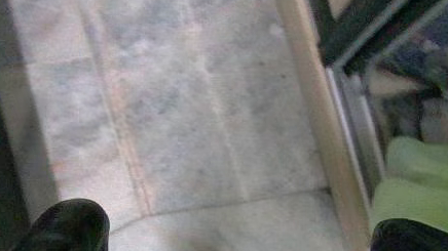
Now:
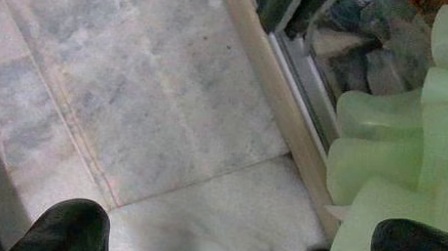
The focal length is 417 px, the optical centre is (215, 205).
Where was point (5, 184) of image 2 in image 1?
[47, 177]
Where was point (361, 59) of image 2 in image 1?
[417, 106]
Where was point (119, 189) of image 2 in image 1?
[155, 197]
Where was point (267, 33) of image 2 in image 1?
[325, 67]
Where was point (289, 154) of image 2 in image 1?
[328, 188]
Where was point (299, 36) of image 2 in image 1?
[356, 74]
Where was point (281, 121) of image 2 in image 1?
[324, 155]
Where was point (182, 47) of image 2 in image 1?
[237, 69]
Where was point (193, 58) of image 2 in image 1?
[247, 82]
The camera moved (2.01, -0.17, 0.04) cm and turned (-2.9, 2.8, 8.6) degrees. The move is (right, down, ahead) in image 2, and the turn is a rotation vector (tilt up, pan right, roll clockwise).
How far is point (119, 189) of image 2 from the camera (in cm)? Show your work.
Match in image 1: (155, 197)
Lens distortion: small
Corrected for the turn = (155, 197) rotated by (2.9, -2.8, -8.6) degrees = (132, 186)
Parallax in x = 132 - 119 = 13 px
Pixels from centre = 132 - 215 = -83 px
Depth = (focal length * move right - pixels from centre * move ahead) / parallax = (417 * 2.01 - (-83) * 0.04) / 13 = (838.17 - (-3.32)) / 13 = 841.49 / 13 = 64.7 cm
